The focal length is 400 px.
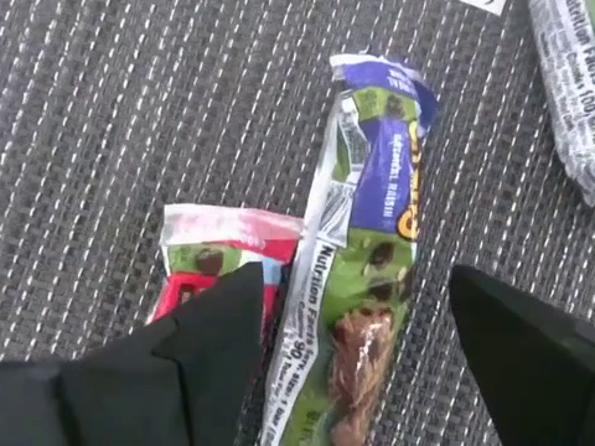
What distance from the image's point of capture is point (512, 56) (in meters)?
0.13

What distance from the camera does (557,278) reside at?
126 millimetres

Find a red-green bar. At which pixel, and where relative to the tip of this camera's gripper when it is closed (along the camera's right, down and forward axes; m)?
(212, 245), offset (-0.040, -0.012, 0.002)

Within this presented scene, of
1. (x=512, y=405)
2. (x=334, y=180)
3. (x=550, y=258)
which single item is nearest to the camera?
(x=512, y=405)

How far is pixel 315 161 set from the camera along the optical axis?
0.13 meters

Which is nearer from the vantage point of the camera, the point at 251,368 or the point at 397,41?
the point at 251,368

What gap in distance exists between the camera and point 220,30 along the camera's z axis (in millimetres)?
130

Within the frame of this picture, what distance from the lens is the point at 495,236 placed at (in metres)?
0.13

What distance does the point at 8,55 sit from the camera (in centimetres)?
13.2

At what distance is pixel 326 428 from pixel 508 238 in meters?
0.08

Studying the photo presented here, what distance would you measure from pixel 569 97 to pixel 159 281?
0.14 meters

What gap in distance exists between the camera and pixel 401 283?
10.2 centimetres

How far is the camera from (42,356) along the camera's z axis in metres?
0.13

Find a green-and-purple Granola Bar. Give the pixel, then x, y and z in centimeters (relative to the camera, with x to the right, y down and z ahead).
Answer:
[361, 309], at (1.6, 2.2, 10.1)

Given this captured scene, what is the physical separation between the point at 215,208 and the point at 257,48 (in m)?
0.06

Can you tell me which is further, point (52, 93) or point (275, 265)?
point (52, 93)

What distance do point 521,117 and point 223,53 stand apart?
0.10 metres

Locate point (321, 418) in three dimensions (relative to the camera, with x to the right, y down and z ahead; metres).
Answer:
(0.006, 0.050, 0.102)

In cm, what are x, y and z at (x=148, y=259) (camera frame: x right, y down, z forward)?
(-4.7, 1.1, 12.9)
